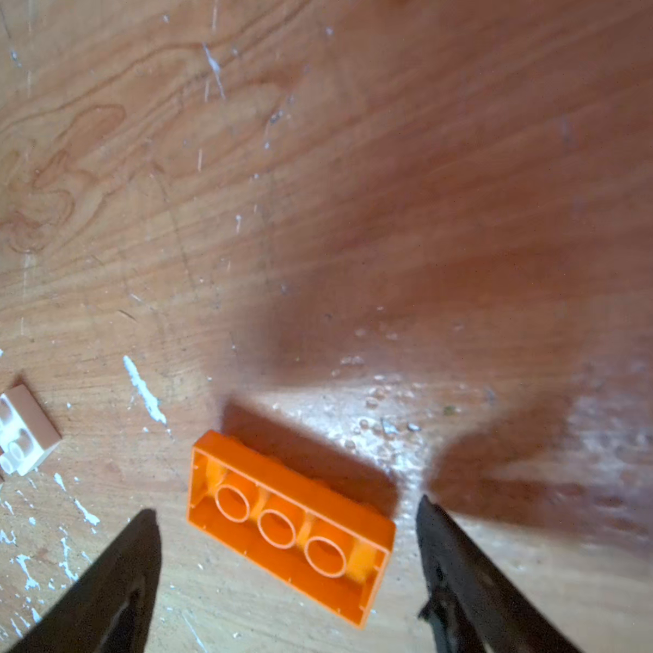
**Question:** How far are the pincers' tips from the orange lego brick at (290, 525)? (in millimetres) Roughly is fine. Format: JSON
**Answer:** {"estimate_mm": 16}

